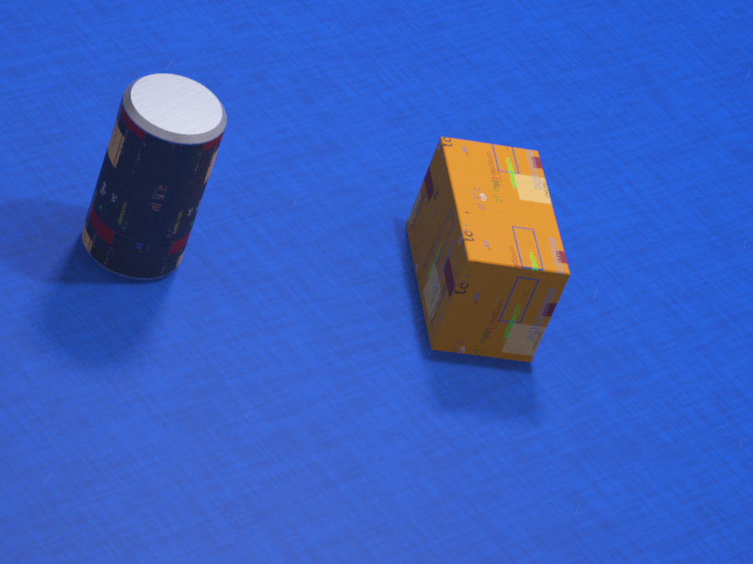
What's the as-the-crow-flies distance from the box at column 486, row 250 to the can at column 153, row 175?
Approximately 0.22 meters

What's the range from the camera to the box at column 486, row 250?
Approximately 1.83 meters

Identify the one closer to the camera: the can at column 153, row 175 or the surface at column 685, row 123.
The can at column 153, row 175

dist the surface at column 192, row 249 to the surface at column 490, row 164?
Approximately 0.20 meters

